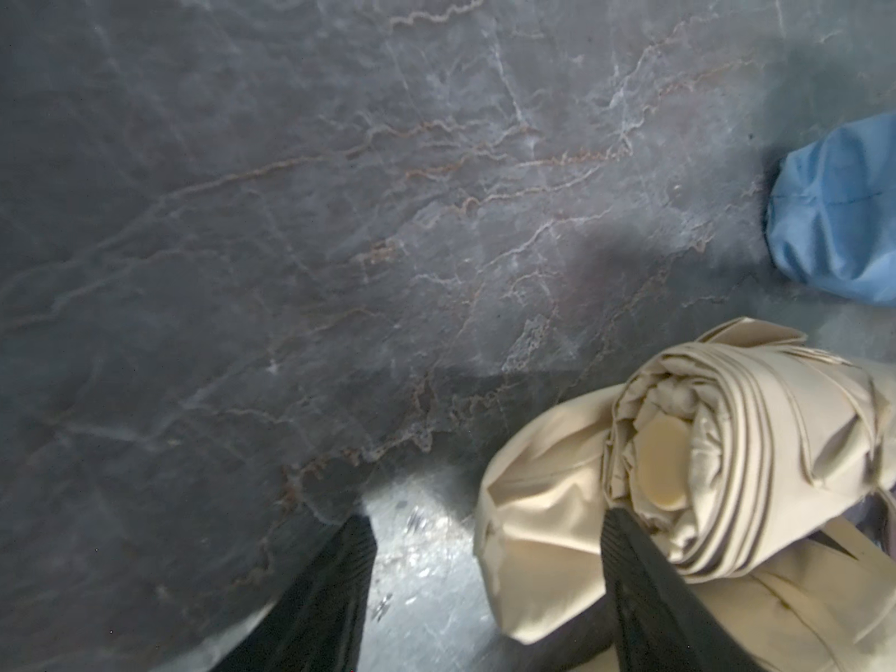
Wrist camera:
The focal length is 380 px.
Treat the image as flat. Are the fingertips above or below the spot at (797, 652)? above
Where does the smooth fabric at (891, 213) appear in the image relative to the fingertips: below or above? above
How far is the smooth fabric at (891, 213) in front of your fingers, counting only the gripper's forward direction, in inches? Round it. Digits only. 3
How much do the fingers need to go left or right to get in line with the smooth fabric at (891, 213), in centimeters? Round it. right 14
